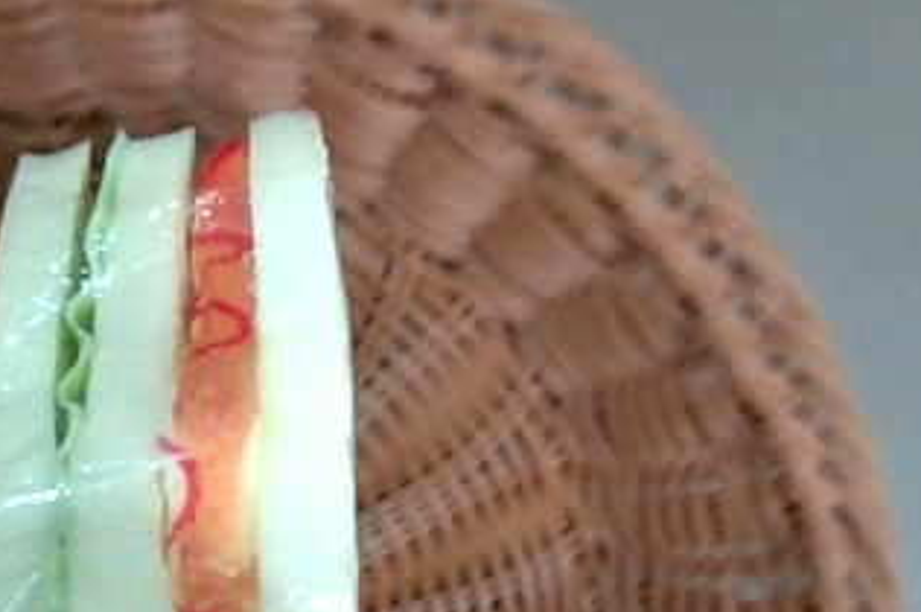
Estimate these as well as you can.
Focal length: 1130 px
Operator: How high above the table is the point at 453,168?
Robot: 0.038 metres.
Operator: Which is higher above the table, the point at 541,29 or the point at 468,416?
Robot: The point at 541,29.
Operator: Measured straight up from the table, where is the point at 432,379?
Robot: 0.016 metres.
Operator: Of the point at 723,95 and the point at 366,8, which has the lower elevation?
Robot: The point at 723,95.
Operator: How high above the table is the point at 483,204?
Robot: 0.035 metres.
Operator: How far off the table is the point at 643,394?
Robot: 0.036 metres.
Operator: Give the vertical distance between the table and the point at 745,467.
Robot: 0.051 metres.
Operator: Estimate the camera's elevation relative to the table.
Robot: 0.229 metres.
